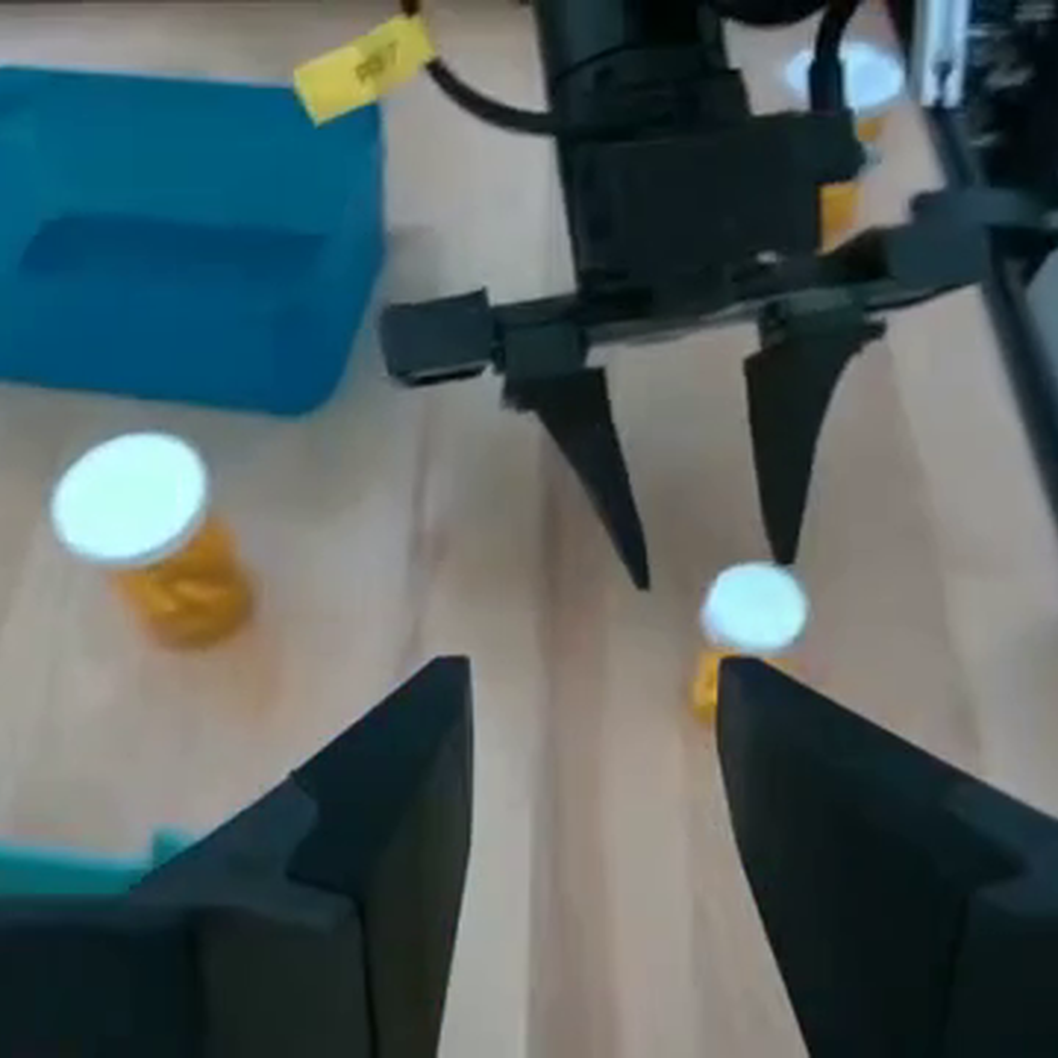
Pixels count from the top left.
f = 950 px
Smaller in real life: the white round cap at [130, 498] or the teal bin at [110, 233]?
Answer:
the white round cap
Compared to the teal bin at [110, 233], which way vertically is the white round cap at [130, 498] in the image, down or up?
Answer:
down
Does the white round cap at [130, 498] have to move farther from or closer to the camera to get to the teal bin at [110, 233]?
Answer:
farther
